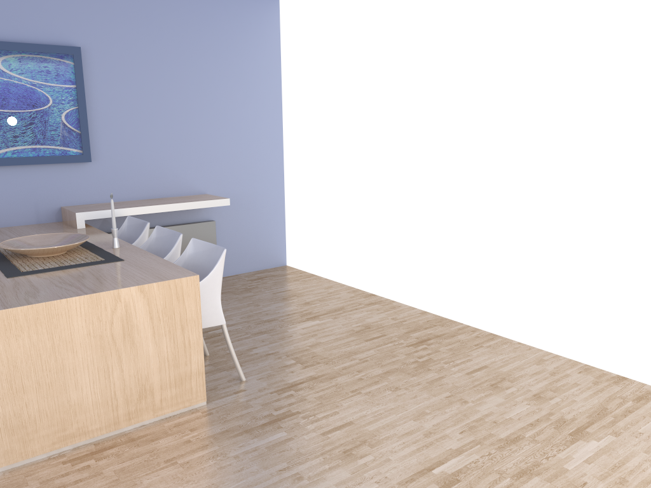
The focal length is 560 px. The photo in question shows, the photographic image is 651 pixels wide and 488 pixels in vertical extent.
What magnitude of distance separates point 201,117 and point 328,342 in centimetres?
257

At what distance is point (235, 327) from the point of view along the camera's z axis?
4.19 metres

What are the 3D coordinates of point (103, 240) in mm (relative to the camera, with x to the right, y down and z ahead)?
(-1496, -24, 3807)

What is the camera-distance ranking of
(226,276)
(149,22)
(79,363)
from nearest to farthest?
(79,363) → (149,22) → (226,276)

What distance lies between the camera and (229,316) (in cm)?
444

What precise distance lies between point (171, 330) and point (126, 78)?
2815mm

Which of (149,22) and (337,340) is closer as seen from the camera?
(337,340)

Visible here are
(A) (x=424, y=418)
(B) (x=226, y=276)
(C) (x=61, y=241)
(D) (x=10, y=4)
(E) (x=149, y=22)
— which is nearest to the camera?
(A) (x=424, y=418)

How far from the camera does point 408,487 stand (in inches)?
90.9

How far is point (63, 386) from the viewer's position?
8.38 feet

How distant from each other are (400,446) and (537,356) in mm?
1435

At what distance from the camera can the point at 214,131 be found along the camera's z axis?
532cm

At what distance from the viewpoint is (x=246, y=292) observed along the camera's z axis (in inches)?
200

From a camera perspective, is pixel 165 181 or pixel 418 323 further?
pixel 165 181

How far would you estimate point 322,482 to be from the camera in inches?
92.3

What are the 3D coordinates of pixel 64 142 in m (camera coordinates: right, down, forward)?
(-2.08, -0.81, 4.48)

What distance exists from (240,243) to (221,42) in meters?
1.92

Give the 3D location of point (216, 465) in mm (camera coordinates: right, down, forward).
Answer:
(-478, 972, 2474)

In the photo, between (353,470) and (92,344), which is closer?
(353,470)

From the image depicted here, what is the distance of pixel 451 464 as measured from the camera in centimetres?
246

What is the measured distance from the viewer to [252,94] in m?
5.50

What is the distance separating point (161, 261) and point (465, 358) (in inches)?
77.4

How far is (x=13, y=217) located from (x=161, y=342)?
93.8 inches
